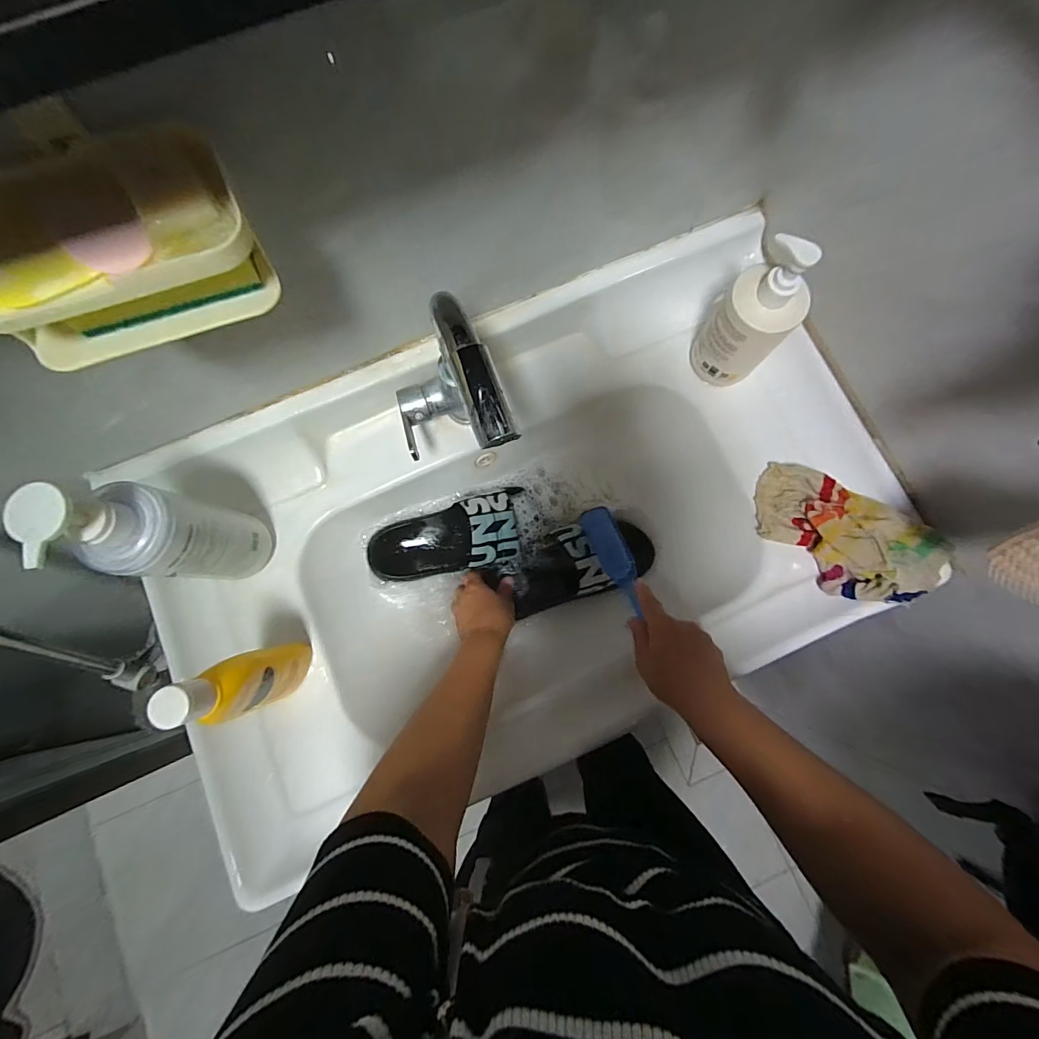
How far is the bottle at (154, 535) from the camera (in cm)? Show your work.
Edge pixels: (5, 528), (269, 528)
Real size ≈ 24.4 cm
Size in pixels = 269 - 5 = 264 px
Focal length ≈ 450 px
Distance from the camera = focal length * real size / size in pixels = 450 * 24.4 / 264 = 41.6 cm
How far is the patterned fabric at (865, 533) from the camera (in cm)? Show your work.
Edge pixels: (755, 482), (949, 579)
Real size ≈ 24.2 cm
Size in pixels = sqrt((949 - 755)^2 + (579 - 482)^2) = 217 px
Distance from the camera = focal length * real size / size in pixels = 450 * 24.2 / 217 = 50.2 cm
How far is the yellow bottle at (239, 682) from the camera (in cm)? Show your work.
Edge pixels: (148, 722), (312, 653)
Real size ≈ 17.0 cm
Size in pixels = sqrt((312 - 148)^2 + (722 - 653)^2) = 178 px
Distance from the camera = focal length * real size / size in pixels = 450 * 17.0 / 178 = 43.0 cm
